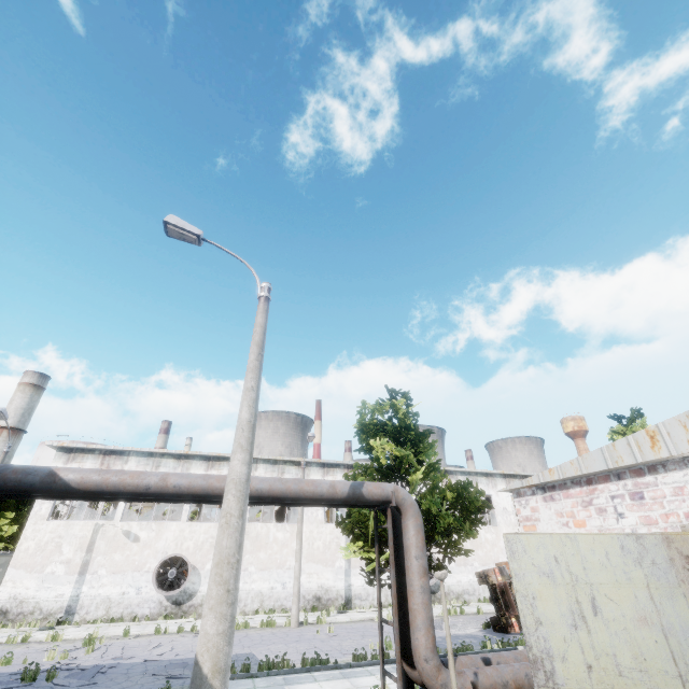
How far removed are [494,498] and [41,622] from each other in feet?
109

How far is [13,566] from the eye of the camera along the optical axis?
66.4 feet

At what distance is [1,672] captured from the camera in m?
12.4

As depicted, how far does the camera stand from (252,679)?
38.0ft

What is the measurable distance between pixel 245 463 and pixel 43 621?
24.8 metres

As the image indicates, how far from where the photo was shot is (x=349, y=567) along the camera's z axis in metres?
25.5

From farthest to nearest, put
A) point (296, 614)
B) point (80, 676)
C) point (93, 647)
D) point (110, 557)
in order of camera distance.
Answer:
point (110, 557), point (296, 614), point (93, 647), point (80, 676)

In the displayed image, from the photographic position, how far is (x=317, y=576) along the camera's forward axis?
24562 mm

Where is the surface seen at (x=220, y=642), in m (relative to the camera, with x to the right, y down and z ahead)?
(-1.65, 3.95, 4.57)

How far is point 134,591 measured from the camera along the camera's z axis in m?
21.3

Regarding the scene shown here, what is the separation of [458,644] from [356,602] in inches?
428

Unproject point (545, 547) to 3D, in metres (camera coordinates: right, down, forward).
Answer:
(3.00, 3.04, 5.15)

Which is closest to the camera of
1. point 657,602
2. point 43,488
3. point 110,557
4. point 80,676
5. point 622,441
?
point 657,602

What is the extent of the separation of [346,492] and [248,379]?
453 cm

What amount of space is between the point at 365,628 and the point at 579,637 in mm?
18656

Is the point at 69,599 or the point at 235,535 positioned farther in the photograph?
the point at 69,599

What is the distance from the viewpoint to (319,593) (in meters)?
24.1

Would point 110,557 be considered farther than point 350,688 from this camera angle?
Yes

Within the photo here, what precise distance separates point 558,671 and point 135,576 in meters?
25.6

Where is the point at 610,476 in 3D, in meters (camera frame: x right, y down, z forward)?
(4.97, 2.46, 6.43)

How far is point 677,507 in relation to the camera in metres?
5.41

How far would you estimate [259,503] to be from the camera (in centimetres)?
940

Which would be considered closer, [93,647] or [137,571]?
[93,647]
